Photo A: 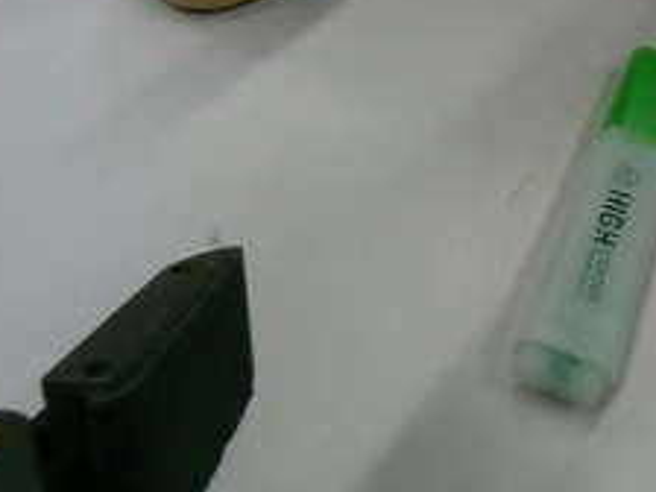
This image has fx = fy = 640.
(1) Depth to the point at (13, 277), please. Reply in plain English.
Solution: It's 7.5 inches away.
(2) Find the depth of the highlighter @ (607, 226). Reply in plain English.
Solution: It's 6.1 inches away.
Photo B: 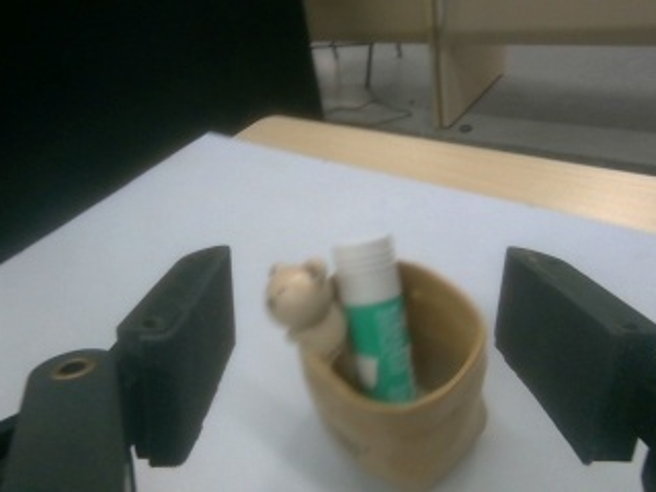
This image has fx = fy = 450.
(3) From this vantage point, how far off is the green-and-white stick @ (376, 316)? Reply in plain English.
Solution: Close to 7.0 inches.
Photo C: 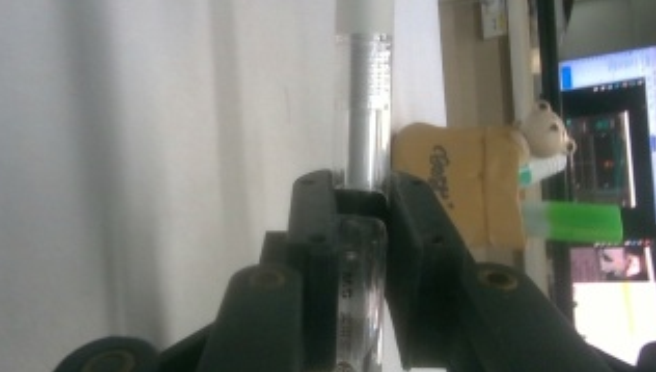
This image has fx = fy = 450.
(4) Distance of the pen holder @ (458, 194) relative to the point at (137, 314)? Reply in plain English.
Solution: I'd say 7.9 inches.
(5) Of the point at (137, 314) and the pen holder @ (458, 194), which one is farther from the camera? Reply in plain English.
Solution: Farther: the pen holder @ (458, 194)
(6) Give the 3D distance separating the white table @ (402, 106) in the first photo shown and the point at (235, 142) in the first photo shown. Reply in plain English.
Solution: They're about 2.1 inches apart.
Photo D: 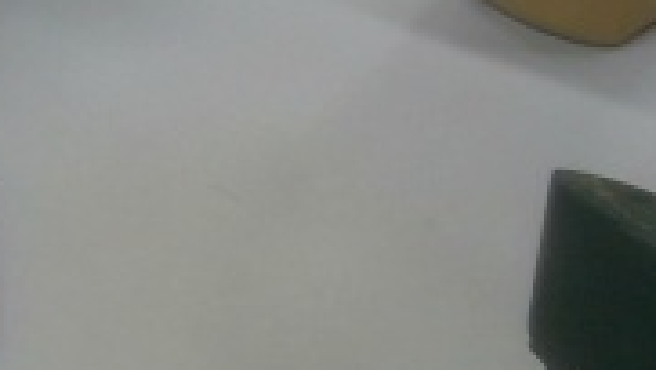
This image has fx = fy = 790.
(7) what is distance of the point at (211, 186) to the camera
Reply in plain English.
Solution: I'd estimate 10.1 inches.
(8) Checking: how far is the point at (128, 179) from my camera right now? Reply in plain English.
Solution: Maybe 10.3 inches.
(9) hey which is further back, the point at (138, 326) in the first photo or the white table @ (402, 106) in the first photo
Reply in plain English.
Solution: The white table @ (402, 106) in the first photo lies farther out.
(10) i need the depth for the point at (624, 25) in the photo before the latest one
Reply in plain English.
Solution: Estimated at 126.0 inches.
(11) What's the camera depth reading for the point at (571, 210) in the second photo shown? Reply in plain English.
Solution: Approximately 13.6 inches.
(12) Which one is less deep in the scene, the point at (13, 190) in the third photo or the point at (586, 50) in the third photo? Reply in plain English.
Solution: That would be the point at (13, 190) in the third photo.
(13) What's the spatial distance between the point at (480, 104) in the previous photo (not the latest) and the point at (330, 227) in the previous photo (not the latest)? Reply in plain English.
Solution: I get 63.2 inches.
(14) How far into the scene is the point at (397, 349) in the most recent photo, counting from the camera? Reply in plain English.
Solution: It's about 8.2 inches away.
